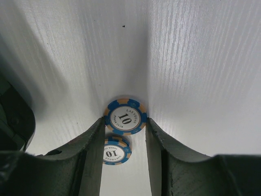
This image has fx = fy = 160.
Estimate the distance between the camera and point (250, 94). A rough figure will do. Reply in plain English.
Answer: The depth of point (250, 94) is 13 centimeters.
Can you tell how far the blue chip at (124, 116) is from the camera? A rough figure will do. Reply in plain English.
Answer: The photo places the blue chip at (124, 116) at a depth of 14 centimeters.
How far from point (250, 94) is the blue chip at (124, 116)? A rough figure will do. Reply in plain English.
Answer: Taking depth into account, the blue chip at (124, 116) and point (250, 94) are 11 centimeters apart.
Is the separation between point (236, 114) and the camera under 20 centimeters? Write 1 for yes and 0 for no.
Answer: 1
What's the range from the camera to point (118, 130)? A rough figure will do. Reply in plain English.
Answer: In camera coordinates, point (118, 130) has a depth of 15 centimeters.
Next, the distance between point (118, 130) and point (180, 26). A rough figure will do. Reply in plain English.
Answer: The real-world distance between point (118, 130) and point (180, 26) is approximately 10 centimeters.
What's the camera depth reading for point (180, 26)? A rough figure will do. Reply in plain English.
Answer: From the viewpoint of this photo, point (180, 26) is 10 centimeters away.
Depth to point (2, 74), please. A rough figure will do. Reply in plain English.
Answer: The distance from the camera to point (2, 74) is 12 centimeters.
